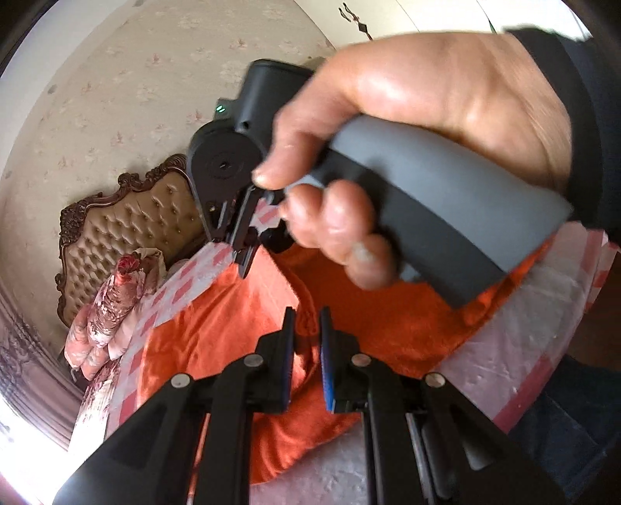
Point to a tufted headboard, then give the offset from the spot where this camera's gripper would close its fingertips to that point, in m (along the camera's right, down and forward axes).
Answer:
[128, 225], offset (-1.244, -0.250, 1.163)

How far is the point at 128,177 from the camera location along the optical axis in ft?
3.926

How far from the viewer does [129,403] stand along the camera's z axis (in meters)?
0.197

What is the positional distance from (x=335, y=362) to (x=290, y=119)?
3.36 inches

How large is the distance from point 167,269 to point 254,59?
1531mm

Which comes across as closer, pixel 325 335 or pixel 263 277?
pixel 325 335

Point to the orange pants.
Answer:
(233, 330)

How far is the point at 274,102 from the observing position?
80 millimetres

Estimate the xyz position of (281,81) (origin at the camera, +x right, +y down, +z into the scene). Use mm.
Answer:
(-11, -67, 74)

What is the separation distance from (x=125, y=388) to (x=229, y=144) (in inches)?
14.39

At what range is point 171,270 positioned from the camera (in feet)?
4.355

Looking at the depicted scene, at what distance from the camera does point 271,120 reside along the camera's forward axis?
0.086m

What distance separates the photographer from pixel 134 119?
3.588ft

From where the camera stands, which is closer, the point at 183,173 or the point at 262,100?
the point at 262,100

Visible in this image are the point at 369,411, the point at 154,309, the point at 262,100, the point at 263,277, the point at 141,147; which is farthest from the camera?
the point at 141,147

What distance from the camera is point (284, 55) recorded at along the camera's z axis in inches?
46.48

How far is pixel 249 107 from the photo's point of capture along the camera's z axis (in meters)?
0.080

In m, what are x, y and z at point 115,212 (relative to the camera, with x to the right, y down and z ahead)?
(-1.341, -0.307, 1.232)

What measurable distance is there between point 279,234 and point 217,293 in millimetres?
106
